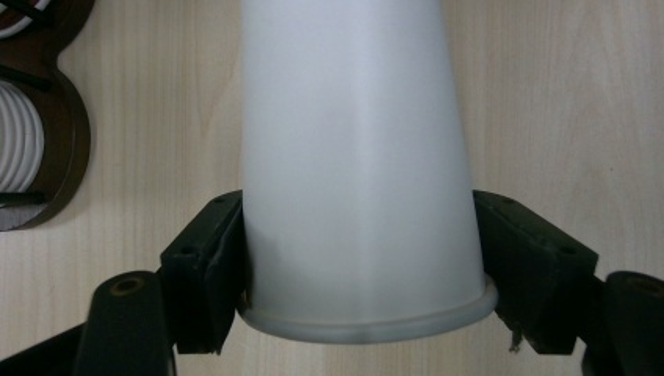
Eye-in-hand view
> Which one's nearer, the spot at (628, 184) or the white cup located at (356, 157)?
The closer one is the white cup located at (356, 157).
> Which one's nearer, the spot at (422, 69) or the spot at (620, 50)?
The closer one is the spot at (422, 69).
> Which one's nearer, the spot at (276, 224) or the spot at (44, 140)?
The closer one is the spot at (276, 224).
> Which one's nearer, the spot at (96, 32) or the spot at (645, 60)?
The closer one is the spot at (645, 60).
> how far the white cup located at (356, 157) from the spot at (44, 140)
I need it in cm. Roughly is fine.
My estimate is 21 cm.
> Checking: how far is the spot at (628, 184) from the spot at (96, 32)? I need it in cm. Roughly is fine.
Close to 30 cm.
